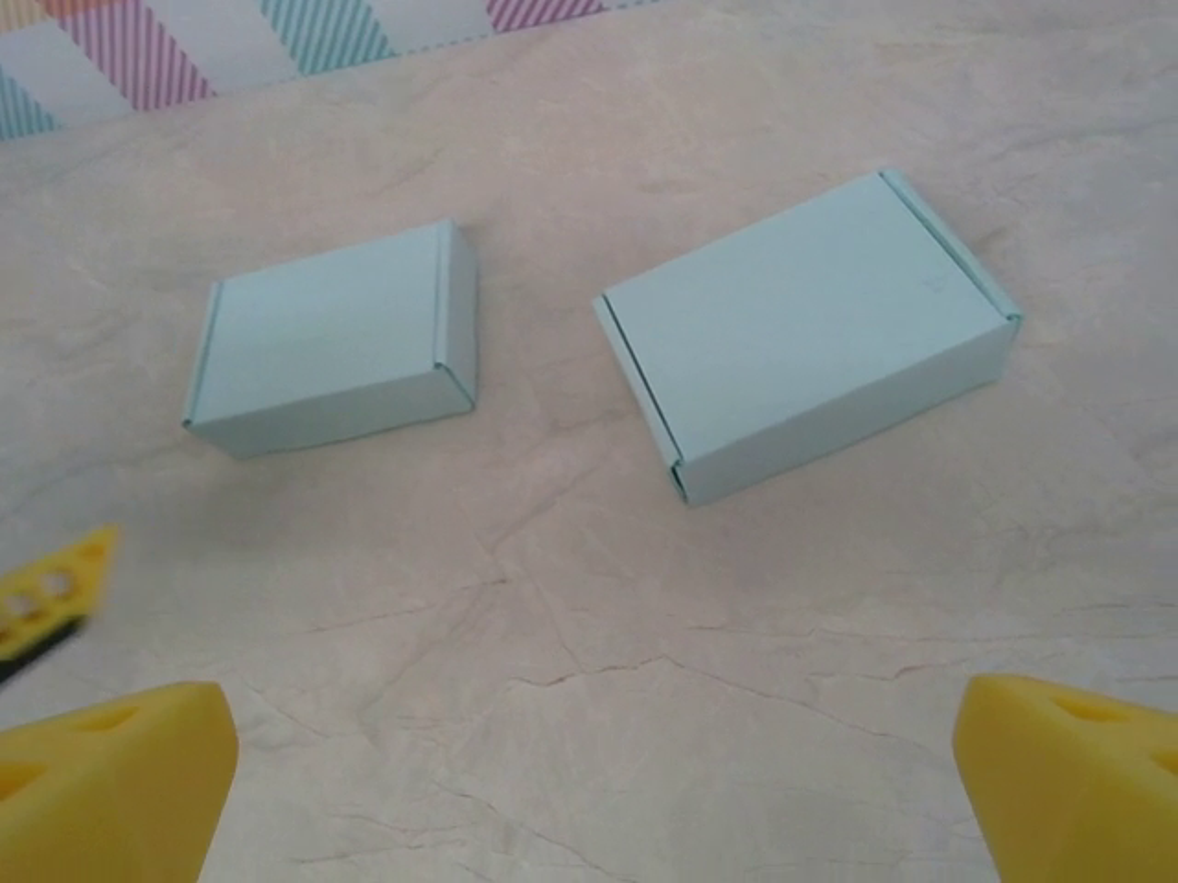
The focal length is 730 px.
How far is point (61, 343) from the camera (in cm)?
51.1
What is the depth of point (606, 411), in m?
0.37
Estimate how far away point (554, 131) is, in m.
0.47
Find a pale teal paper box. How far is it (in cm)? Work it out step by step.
Location: (832, 321)
Edge pixels: (640, 406), (973, 258)
Size in pixels = √((973 - 640)² + (406 - 258)²) = 364 px
True size ≈ 15.4 cm
Depth = focal length × true size / size in pixels = 730 × 15.4 / 364 = 30.9 cm
